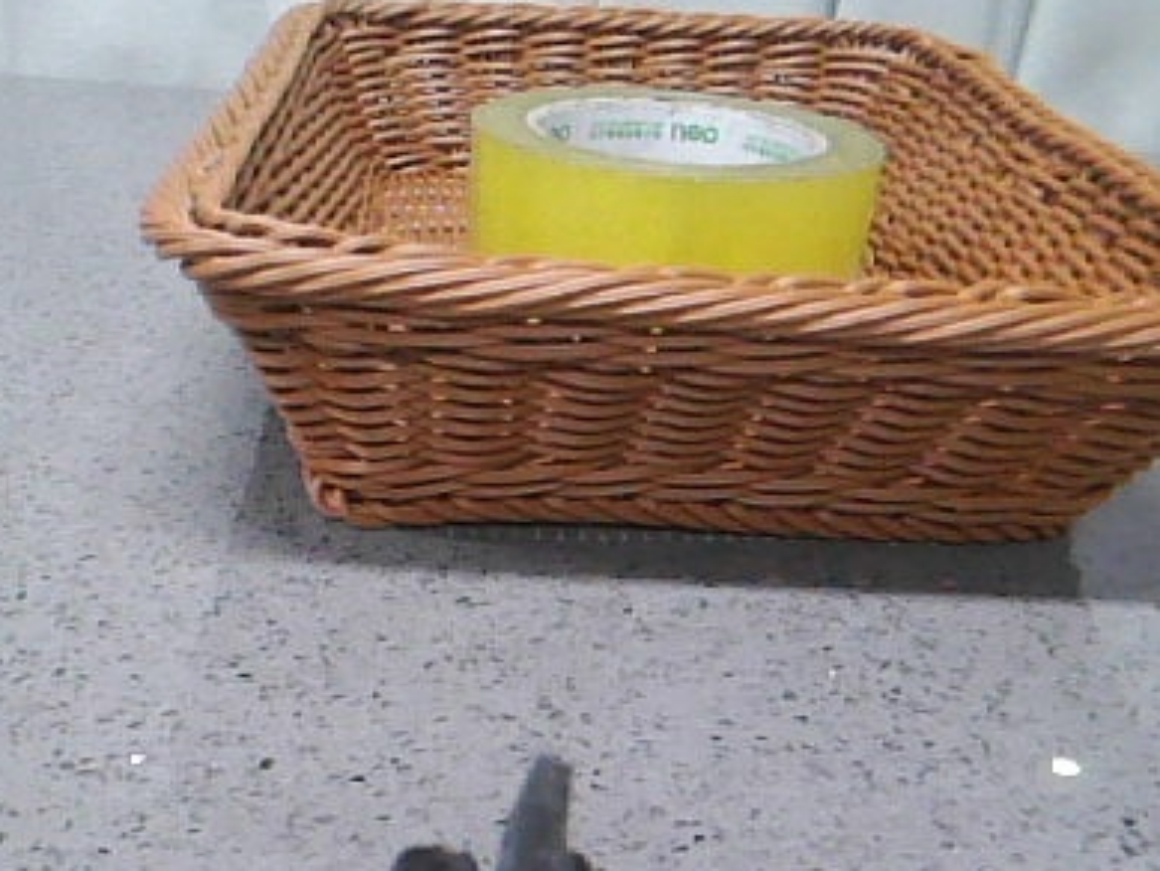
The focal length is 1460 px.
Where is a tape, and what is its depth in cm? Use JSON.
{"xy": [594, 174], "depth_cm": 35.6}
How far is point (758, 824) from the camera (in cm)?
23.7
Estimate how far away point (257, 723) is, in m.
0.253
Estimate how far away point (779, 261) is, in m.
0.364
